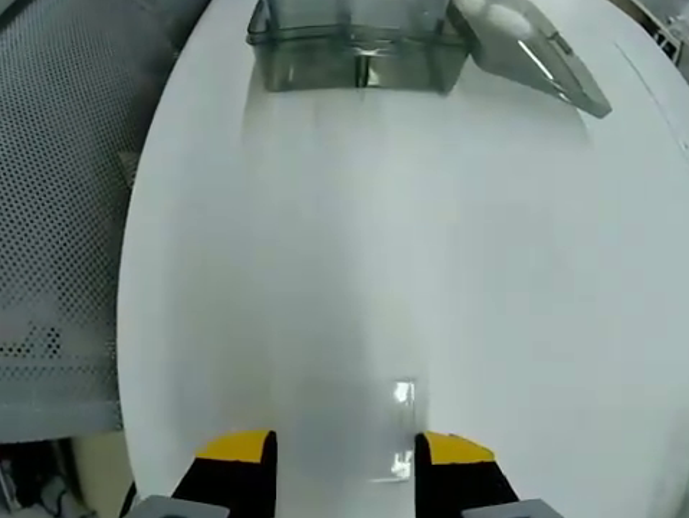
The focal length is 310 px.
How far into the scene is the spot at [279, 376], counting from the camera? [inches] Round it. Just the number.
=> 5
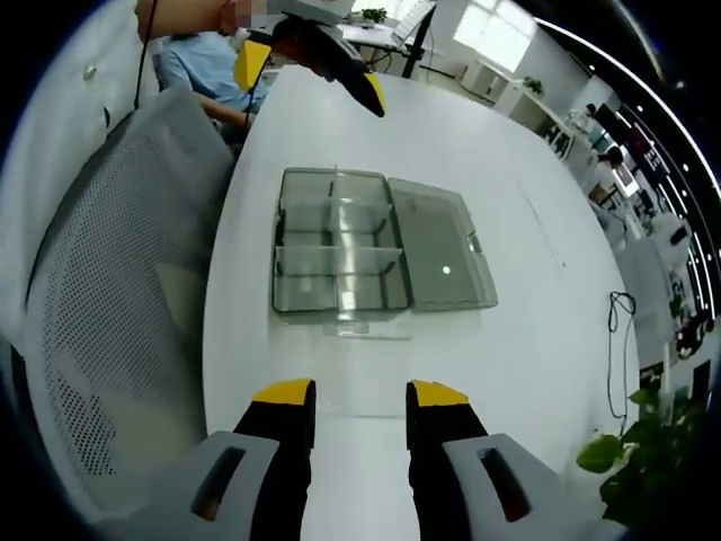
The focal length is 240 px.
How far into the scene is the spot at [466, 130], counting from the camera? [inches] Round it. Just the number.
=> 19
